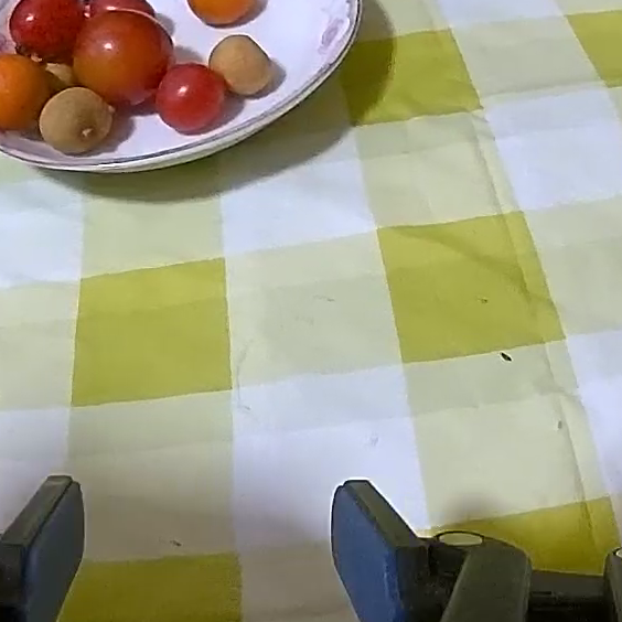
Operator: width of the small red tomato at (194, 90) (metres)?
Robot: 0.028 metres
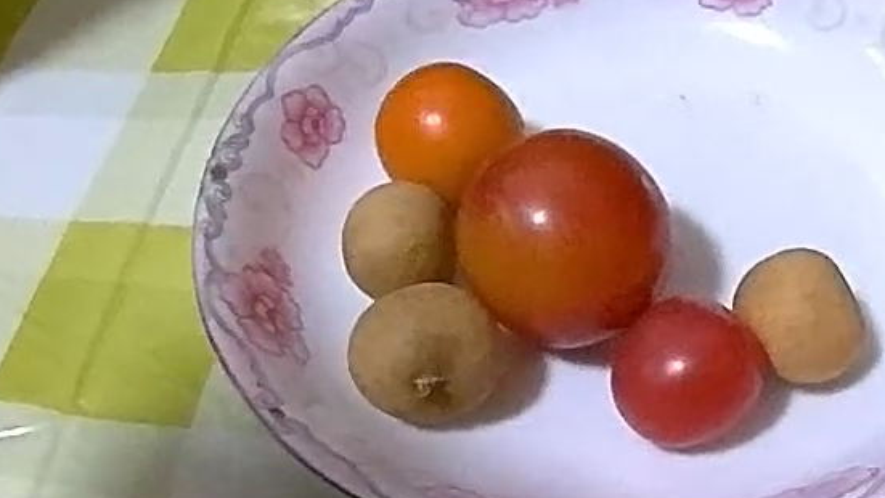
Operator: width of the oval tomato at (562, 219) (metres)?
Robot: 0.041 metres
